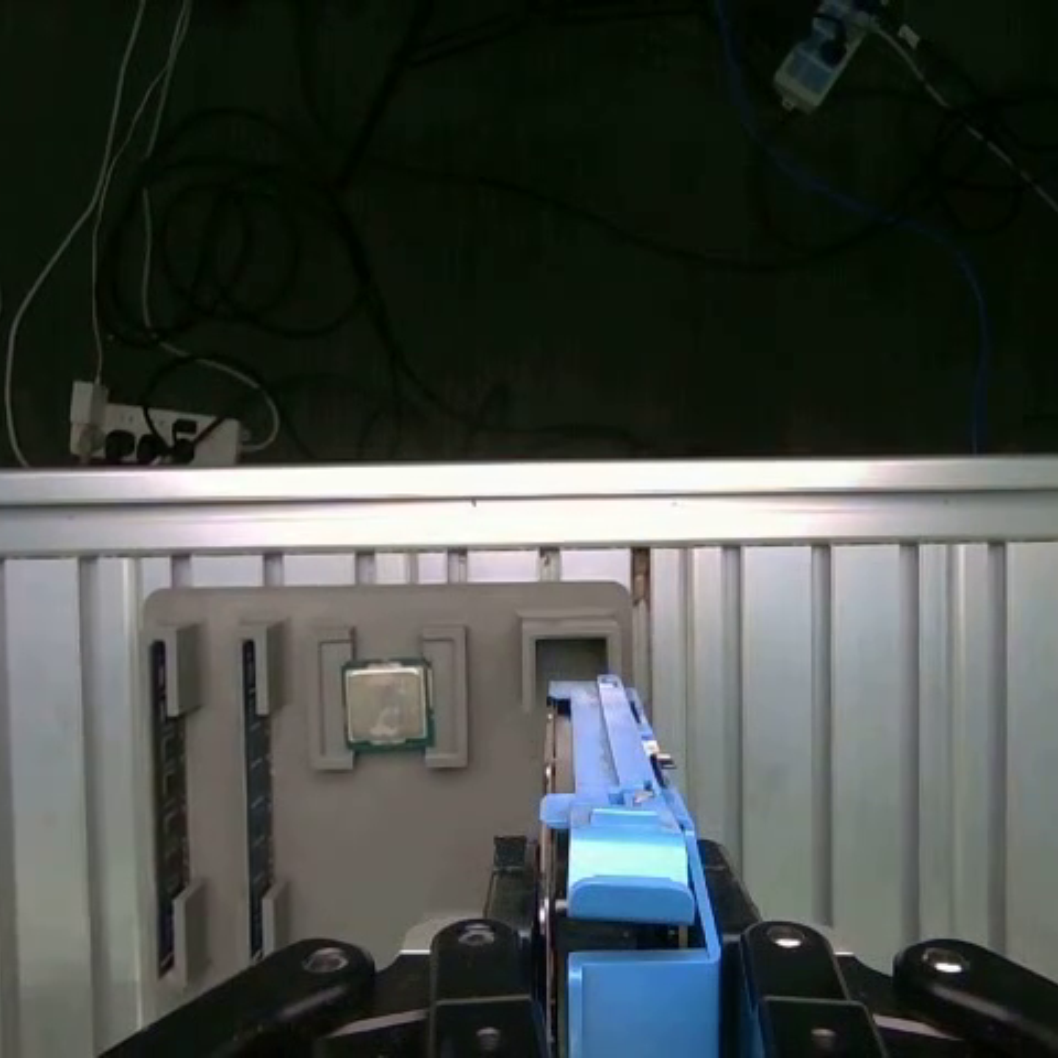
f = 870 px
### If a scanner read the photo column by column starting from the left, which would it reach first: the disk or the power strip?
the power strip

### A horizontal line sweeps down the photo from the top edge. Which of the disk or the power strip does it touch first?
the power strip

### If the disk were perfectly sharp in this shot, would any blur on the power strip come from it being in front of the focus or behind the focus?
behind the focus

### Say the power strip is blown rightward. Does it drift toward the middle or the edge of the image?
the middle

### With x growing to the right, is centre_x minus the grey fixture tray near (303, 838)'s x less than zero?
no

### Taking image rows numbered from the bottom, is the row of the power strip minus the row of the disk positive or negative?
positive

